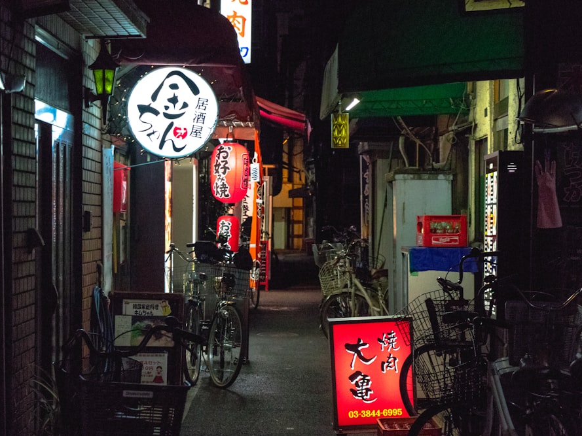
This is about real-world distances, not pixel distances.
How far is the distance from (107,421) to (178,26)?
18.1 ft

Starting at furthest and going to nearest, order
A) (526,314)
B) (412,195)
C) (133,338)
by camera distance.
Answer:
(412,195) → (133,338) → (526,314)

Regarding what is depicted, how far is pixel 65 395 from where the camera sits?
4.29 metres

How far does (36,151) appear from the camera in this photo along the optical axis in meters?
6.43

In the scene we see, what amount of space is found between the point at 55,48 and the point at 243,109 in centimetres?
572

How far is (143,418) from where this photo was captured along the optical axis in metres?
3.74

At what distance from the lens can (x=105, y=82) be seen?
297 inches

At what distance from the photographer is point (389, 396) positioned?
6699 mm

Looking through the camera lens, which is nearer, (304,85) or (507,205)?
(507,205)

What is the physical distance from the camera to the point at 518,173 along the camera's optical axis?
7.65 meters

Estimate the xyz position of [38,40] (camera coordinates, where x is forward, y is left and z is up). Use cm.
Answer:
(636, 240, 169)

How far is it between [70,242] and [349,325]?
3232 millimetres

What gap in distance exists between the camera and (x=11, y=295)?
17.0 ft

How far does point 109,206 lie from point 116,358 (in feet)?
14.6

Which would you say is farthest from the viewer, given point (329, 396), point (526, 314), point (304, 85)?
point (304, 85)

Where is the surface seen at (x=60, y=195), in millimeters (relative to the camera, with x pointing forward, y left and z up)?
(7122, 2461, 238)

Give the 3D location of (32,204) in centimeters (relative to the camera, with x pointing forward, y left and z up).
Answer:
(587, 228, 12)

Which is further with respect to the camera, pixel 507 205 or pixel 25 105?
pixel 507 205

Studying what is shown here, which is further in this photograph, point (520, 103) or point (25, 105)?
point (520, 103)

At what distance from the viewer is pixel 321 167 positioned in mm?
33999

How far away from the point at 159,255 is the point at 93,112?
481 centimetres

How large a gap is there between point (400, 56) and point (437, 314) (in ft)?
10.8

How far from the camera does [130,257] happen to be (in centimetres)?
1215
